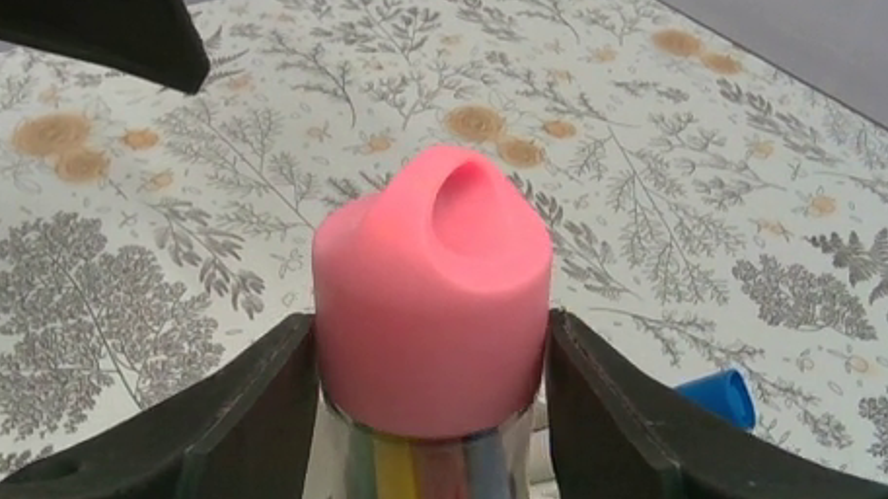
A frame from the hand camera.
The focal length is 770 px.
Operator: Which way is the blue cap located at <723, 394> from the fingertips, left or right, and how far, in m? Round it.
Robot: Around 0.07 m to the right.
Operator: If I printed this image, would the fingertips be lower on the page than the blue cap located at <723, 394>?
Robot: No.
